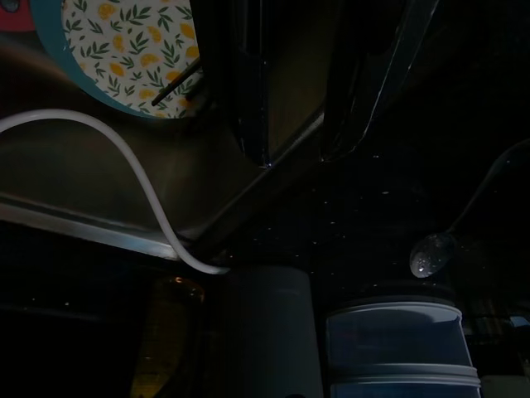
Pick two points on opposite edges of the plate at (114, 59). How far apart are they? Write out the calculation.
Actual span: about 15.9 cm
Edges: (56, 59), (194, 59)
Span in pixels = 194 - 56 = 138 px
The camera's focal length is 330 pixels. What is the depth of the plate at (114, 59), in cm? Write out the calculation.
Distance = focal length * actual span / span in pixels = 330 * 15.9 / 138 = 38.0 cm
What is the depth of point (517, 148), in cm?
23.0
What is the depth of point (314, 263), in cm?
40.5
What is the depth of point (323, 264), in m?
0.408
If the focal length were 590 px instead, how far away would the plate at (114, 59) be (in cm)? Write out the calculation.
Distance = focal length * actual span / span in pixels = 590 * 15.9 / 138 = 68.0 cm
